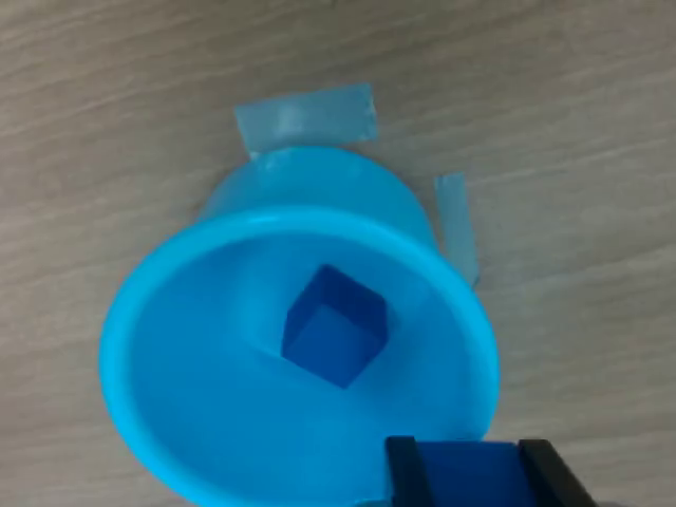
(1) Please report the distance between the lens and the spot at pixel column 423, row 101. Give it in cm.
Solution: 20.4
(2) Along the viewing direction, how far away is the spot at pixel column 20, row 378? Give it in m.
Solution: 0.258
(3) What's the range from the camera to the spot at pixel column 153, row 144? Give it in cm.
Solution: 21.2
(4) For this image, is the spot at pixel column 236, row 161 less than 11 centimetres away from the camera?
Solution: no
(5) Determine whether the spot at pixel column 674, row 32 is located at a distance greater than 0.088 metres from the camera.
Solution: yes
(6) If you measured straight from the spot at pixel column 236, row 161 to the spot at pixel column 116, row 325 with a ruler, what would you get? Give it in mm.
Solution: 78
